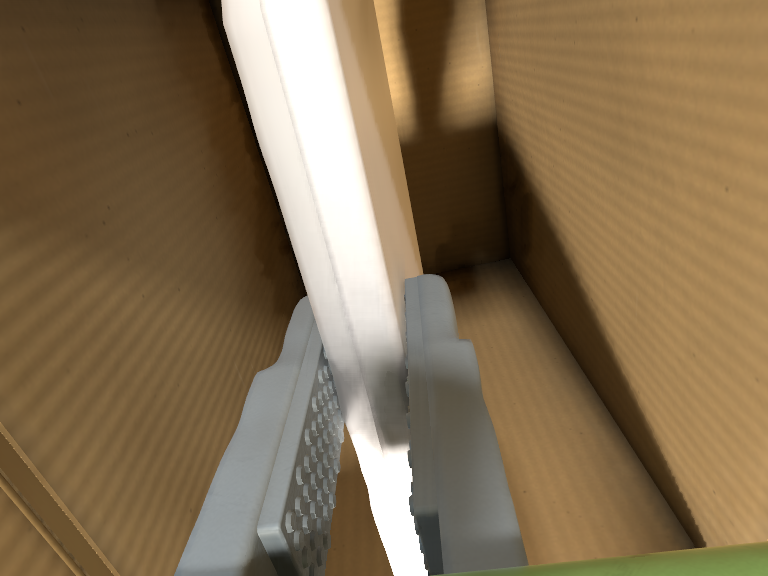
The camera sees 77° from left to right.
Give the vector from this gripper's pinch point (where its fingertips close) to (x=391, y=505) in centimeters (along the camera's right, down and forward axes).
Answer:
(0.3, 5.1, -3.0)

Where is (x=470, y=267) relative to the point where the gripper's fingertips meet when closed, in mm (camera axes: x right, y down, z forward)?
(87, -21, 334)

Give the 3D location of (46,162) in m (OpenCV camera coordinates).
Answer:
(-0.112, -0.042, 0.161)

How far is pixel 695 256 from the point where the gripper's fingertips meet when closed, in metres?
0.110

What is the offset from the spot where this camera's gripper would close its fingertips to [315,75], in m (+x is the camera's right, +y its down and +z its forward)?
(-0.009, -0.032, -0.075)

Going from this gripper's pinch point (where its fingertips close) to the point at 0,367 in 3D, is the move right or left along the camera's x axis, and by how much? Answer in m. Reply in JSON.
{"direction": "left", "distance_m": 0.100}

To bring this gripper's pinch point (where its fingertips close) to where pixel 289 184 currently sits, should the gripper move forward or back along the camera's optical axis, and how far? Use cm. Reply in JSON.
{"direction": "back", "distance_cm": 6.5}

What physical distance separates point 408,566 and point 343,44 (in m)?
0.123

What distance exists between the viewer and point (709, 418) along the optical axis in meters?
0.178

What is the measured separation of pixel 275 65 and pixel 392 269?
1.74 inches

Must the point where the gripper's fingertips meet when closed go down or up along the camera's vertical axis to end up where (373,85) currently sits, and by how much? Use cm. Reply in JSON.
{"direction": "up", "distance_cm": 6.0}

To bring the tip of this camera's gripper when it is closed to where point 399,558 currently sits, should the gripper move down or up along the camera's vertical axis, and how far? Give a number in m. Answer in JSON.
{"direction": "down", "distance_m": 0.070}

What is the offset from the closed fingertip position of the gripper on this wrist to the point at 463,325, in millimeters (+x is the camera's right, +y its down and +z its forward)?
(66, 29, 249)

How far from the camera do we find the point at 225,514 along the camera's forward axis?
7.0 centimetres

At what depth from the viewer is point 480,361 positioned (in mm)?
352

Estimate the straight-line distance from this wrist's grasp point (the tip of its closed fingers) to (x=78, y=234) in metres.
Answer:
0.110

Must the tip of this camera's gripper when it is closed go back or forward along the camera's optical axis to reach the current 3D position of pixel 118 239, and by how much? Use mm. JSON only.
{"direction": "forward", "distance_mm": 47}

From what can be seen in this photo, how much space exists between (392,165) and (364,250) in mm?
95

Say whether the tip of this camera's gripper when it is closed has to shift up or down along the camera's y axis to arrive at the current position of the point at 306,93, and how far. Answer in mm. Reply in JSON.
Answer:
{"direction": "up", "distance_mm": 30}

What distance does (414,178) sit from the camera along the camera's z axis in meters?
0.439
